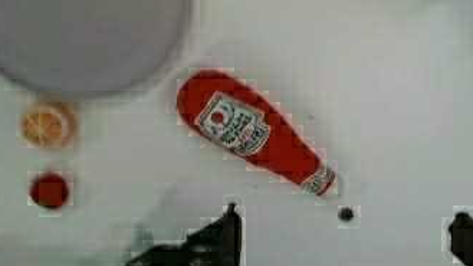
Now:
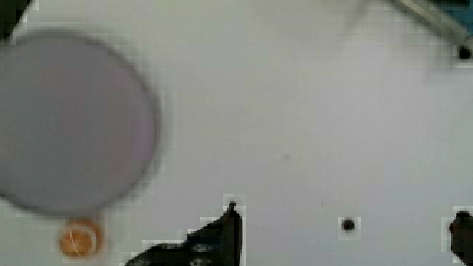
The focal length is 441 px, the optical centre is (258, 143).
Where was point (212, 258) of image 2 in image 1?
on the gripper
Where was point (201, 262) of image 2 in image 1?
on the gripper
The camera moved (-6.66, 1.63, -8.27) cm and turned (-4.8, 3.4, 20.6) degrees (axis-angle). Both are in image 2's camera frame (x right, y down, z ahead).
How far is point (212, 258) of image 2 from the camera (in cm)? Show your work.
In image 1: it moves with the camera, so can't triangulate
Depth ≈ 11.6 cm
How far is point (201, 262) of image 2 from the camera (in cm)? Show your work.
In image 1: it moves with the camera, so can't triangulate
Depth ≈ 11.4 cm
